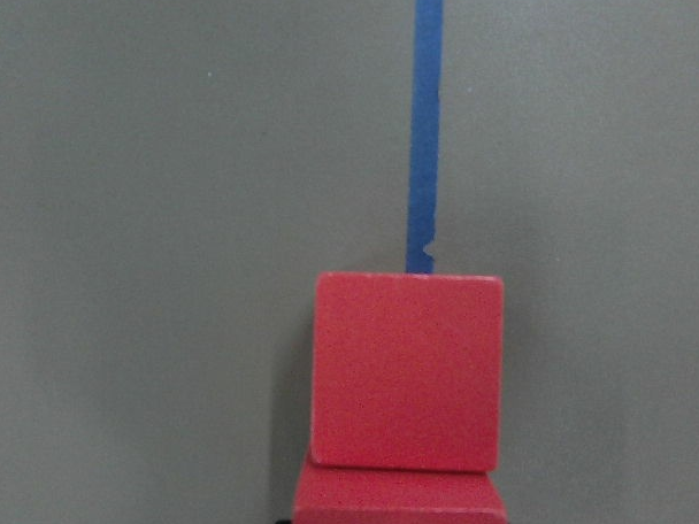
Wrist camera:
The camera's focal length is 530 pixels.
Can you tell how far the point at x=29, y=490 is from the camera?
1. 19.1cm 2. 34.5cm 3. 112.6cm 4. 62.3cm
1
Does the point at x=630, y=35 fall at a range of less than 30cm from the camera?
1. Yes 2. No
1
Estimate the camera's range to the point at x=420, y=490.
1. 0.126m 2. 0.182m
1
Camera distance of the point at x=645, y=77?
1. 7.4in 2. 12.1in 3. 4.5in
1
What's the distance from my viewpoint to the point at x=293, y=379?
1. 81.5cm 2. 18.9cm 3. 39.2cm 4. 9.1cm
2
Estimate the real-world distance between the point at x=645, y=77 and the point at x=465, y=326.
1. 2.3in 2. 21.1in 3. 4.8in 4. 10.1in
3
